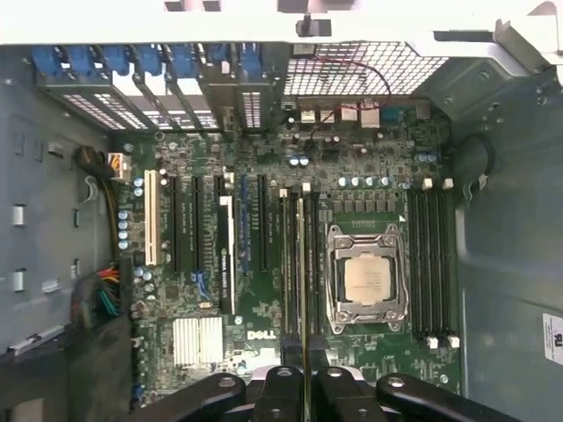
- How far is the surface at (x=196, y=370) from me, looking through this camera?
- Its depth is about 322 millimeters.
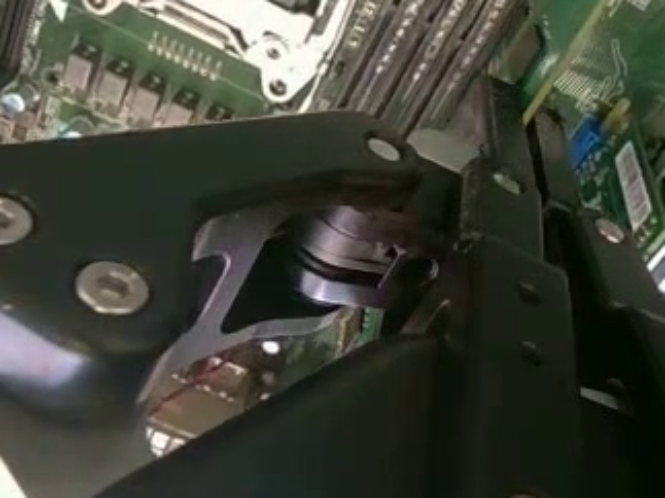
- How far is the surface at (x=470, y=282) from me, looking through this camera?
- Its depth is about 94 millimeters.
